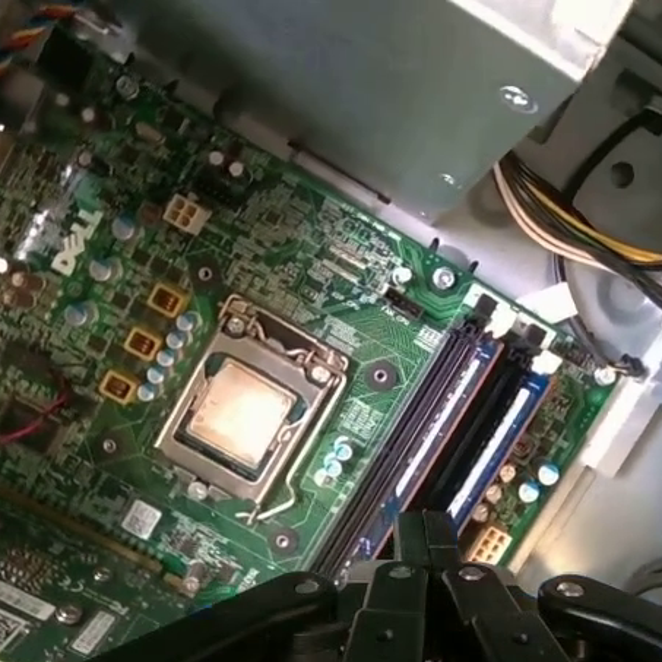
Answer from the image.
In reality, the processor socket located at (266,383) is 1.9 inches wide.
